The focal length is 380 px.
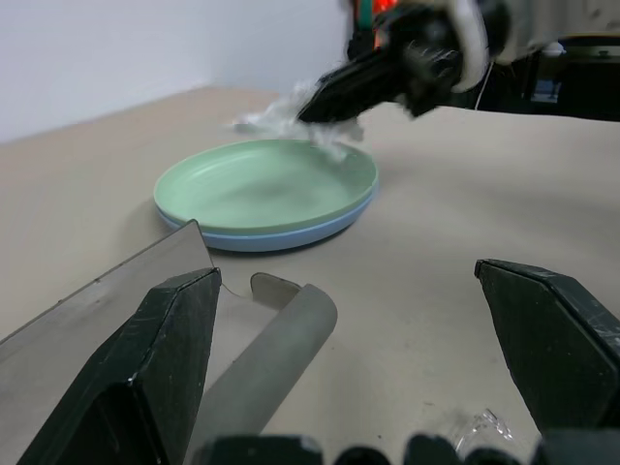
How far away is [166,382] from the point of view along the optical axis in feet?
0.215

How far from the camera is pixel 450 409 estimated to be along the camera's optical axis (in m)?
0.177

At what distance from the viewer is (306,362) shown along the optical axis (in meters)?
0.190

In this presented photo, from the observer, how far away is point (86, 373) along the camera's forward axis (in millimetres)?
60

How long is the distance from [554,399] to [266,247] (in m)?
0.218

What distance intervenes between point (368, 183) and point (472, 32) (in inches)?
5.24

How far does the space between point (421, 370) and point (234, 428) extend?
98mm

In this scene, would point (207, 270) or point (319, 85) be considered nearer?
point (207, 270)

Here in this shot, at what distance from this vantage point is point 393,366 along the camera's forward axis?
0.660 ft

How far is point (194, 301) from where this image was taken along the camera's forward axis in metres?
0.083

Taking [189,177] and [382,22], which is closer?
[382,22]

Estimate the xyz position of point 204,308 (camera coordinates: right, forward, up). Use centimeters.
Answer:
(-2.5, 9.0, -1.7)

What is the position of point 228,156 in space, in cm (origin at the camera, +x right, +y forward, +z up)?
(-9.4, 43.5, 9.0)

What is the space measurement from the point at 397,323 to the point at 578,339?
166 mm

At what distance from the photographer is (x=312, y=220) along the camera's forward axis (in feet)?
0.891

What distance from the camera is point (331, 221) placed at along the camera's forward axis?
280 millimetres

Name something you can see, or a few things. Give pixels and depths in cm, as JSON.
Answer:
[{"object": "blue plate", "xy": [281, 235], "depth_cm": 26.8}]

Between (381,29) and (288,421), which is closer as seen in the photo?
(288,421)
